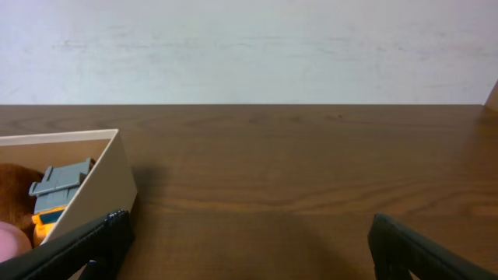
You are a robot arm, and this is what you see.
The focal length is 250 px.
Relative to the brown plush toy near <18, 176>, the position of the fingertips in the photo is lower.
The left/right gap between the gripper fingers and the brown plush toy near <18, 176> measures 25 cm left.
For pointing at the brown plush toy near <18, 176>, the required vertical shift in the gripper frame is down.
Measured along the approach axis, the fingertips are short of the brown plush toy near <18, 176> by 16 cm.
